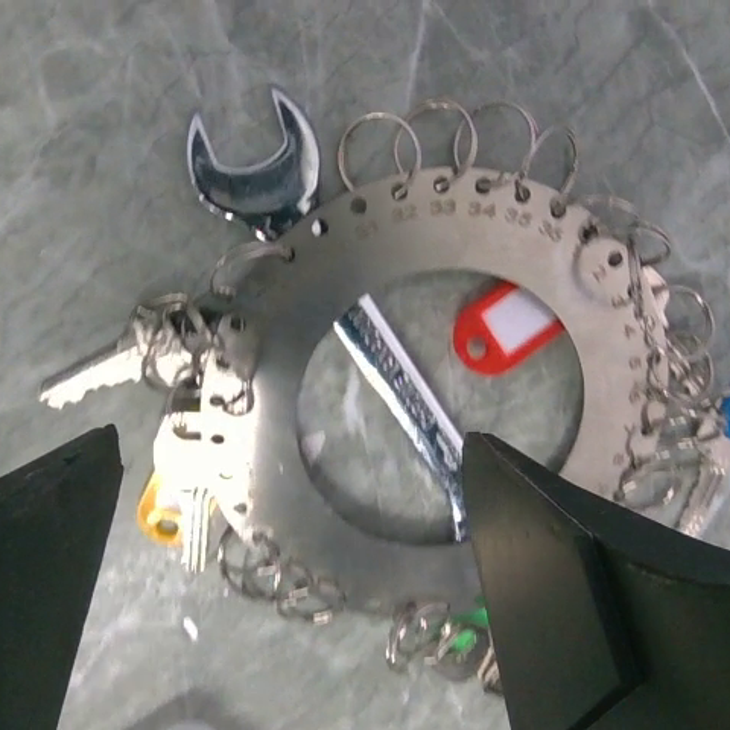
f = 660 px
Q1. Would 'it's to the right of the shiny metal strip at pixel (408, 403)' be a correct hint for locating the silver key at pixel (95, 376) in this photo?
A1. no

Q2. Does the silver key at pixel (95, 376) appear somewhere other than left of the photo's centre?
A2. no

Q3. If the image is revealed gradually from the bottom up, which of the yellow-headed key at pixel (160, 510) or the silver key at pixel (95, 376) appears first?
A3. the yellow-headed key

Q4. Swinging the camera to the right, is the red tag at pixel (507, 326) lost from view later or earlier than the middle of the current shot?
A4. later

Q5. To keep a tool well away from the shiny metal strip at pixel (408, 403), on which side of the yellow-headed key at pixel (160, 510) should it wait, left or right in the image?
A5. left

Q6. Would the centre of the photo get closer to the red tag at pixel (507, 326) if the red tag at pixel (507, 326) were nudged slightly rightward?
A6. no

